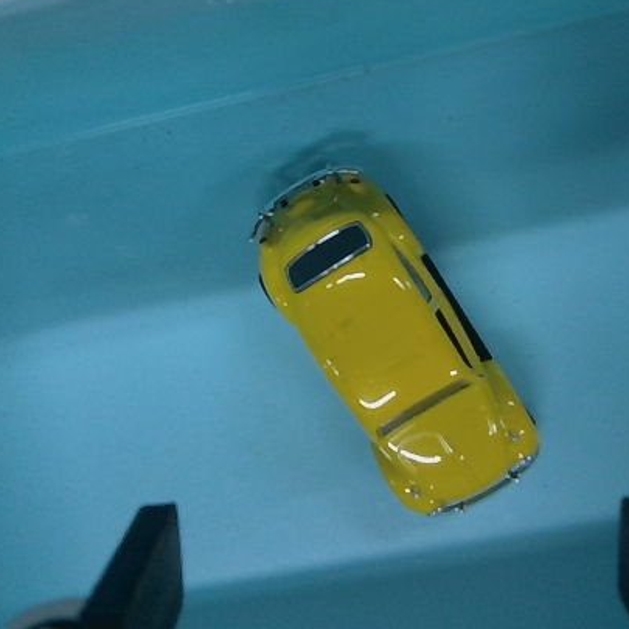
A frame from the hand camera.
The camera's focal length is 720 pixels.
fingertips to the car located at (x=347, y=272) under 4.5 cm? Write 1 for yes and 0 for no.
0
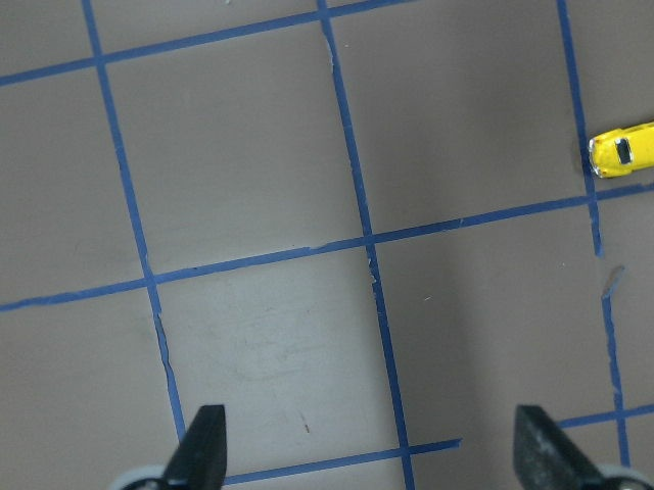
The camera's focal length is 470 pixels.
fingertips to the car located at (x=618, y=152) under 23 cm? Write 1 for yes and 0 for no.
0
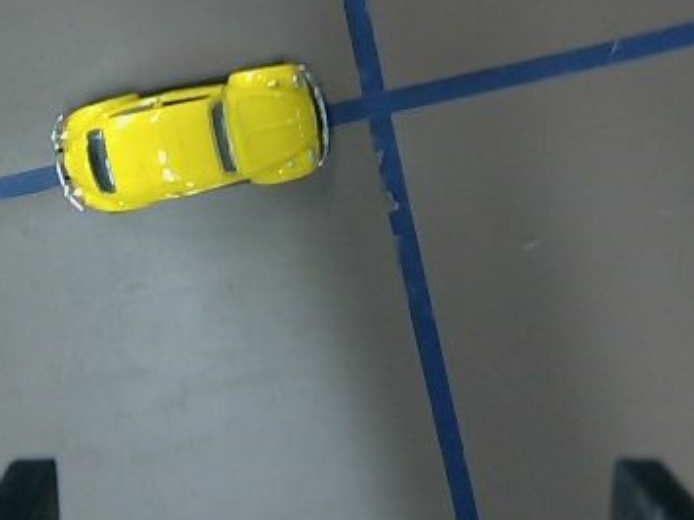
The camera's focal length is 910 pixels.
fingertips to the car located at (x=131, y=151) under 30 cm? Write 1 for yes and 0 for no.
1
